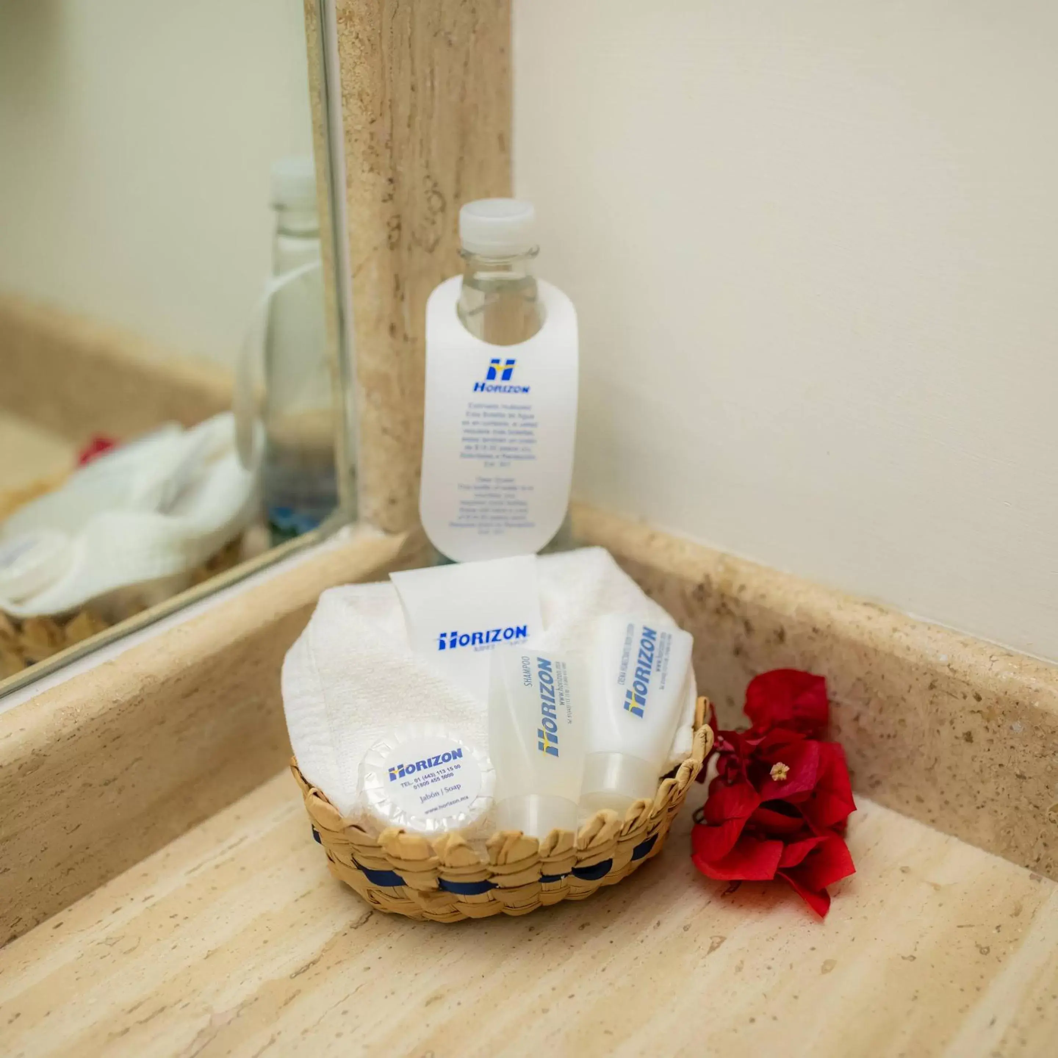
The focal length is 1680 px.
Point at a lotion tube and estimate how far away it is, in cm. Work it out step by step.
Pixel: (632, 707)
Opposite edges: (615, 810), (648, 622)
Size in the image = sqrt((648 - 615)^2 + (810 - 622)^2) = 191 px
Physical size ≈ 7.7 cm
Distance = focal length * physical size / size in the image = 1680 * 7.7 / 191 = 67.7 cm
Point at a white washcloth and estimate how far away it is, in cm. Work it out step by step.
Pixel: (406, 687)
Opposite edges: (289, 718), (648, 598)
Size in the image = sqrt((648 - 289)^2 + (718 - 598)^2) = 379 px
Physical size ≈ 15.3 cm
Distance = focal length * physical size / size in the image = 1680 * 15.3 / 379 = 67.8 cm
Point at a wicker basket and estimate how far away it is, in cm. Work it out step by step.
Pixel: (510, 854)
Opposite edges: (335, 876), (669, 825)
Size in the image = sqrt((669 - 335)^2 + (876 - 825)^2) = 338 px
Physical size ≈ 13.0 cm
Distance = focal length * physical size / size in the image = 1680 * 13.0 / 338 = 64.6 cm
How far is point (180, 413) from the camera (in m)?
0.975
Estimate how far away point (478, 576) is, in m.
0.705
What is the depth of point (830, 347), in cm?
70.4
